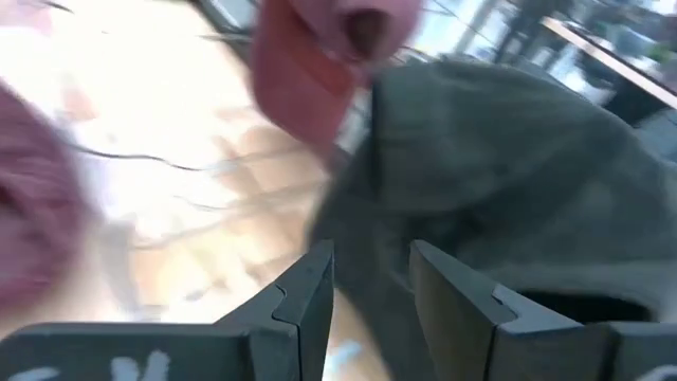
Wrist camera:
If the goal is to get the maroon cloth at (40,196) nearer the photo's vertical midline, should I tap its left or right side? Answer: Left.
If the arm reached for the image centre instead of the maroon cloth at (40,196), which way would it be off from the maroon cloth at (40,196), right or left? Answer: Right.
